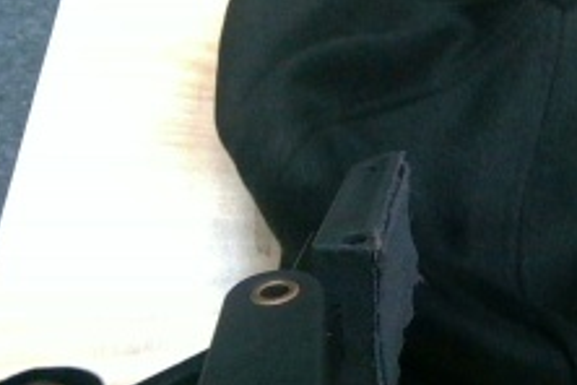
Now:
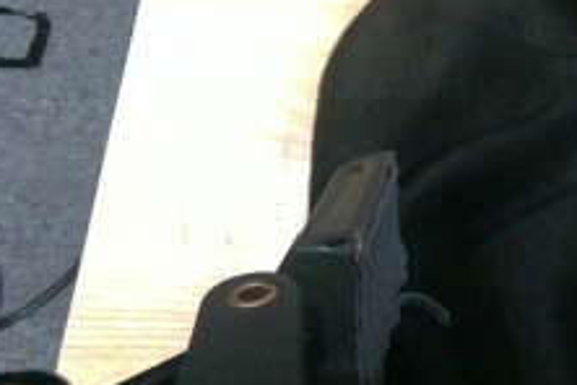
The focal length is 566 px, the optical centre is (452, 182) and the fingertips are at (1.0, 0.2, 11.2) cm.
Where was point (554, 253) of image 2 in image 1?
[422, 141]
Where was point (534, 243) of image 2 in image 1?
[404, 131]
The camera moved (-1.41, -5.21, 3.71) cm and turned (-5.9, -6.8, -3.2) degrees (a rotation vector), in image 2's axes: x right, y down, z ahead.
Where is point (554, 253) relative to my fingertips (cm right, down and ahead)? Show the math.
Same point in image 1: (422, 141)
Lens distortion: small
Without the rotation = (422, 141) rotated by (5.9, 6.8, 3.2) degrees = (493, 82)
Disparity in y = 82 - 253 = -171 px
Pixels from centre = 82 - 182 = -100 px
Depth = (focal length * move down - pixels from centre * move ahead) / disparity = (566 * (-5.21) - (-100) * 3.71) / (-171) = (-2948.86 - (-371)) / (-171) = -2577.86 / (-171) = 15.1 cm
Right of the camera = (x - centre x) * depth / focal length = (554 - 452) * 15.1 / 566 = 2.7 cm
Down from the camera = (y - centre y) * depth / focal length = (253 - 182) * 15.1 / 566 = 1.9 cm
From the fingertips = (right, down, depth) - fingertips = (2.7, 1.9, 15.1) - (1.0, 0.2, 11.2) = (1.7, 1.7, 3.9) cm
Between the fingers? no
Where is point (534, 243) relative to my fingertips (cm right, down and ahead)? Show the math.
Same point in image 1: (404, 131)
Lens distortion: small
Without the rotation = (404, 131) rotated by (5.9, 6.8, 3.2) degrees = (476, 71)
Disparity in y = 71 - 243 = -172 px
Pixels from centre = 71 - 182 = -111 px
Depth = (focal length * move down - pixels from centre * move ahead) / disparity = (566 * (-5.21) - (-111) * 3.71) / (-172) = (-2948.86 - (-411.81)) / (-172) = -2537.05 / (-172) = 14.8 cm
Right of the camera = (x - centre x) * depth / focal length = (534 - 452) * 14.8 / 566 = 2.1 cm
Down from the camera = (y - centre y) * depth / focal length = (243 - 182) * 14.8 / 566 = 1.6 cm
From the fingertips = (right, down, depth) - fingertips = (2.1, 1.6, 14.8) - (1.0, 0.2, 11.2) = (1.1, 1.4, 3.6) cm
Between the fingers? no
